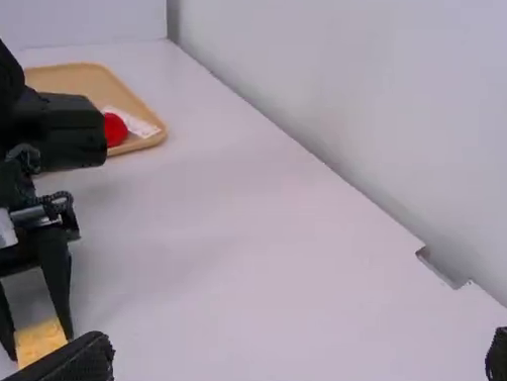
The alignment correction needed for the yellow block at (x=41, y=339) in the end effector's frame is 198 mm left and 148 mm down.
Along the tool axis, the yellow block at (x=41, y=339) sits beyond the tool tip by 153 mm.
